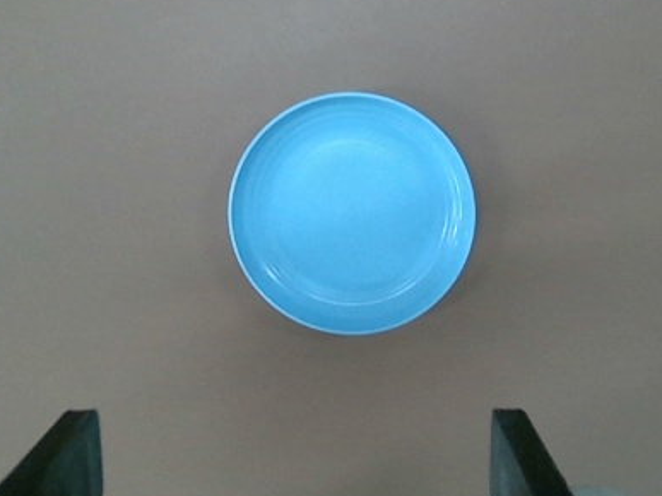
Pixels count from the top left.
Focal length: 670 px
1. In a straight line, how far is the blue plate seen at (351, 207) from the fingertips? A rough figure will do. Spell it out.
Three hundred eighty-seven millimetres
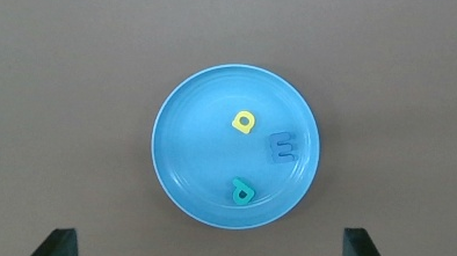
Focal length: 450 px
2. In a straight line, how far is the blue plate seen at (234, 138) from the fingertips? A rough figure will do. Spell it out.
Three hundred eighty-four millimetres
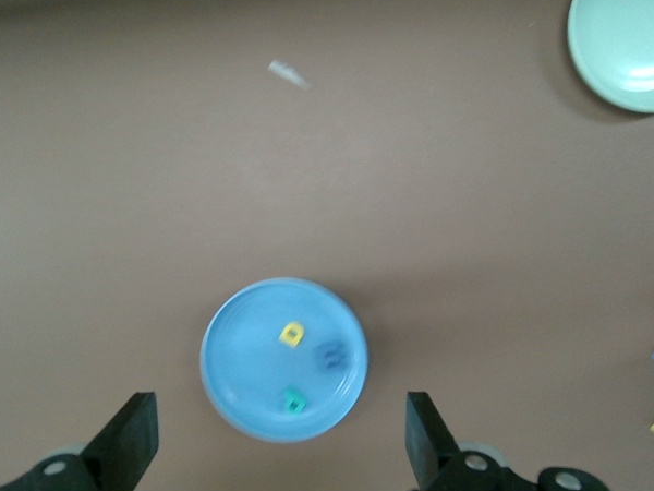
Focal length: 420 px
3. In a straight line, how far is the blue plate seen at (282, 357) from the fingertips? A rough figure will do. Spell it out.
Three hundred sixty-nine millimetres
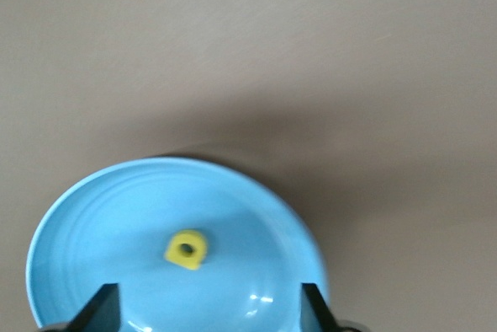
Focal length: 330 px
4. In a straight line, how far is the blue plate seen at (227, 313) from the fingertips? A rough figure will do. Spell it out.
Eighty-seven millimetres
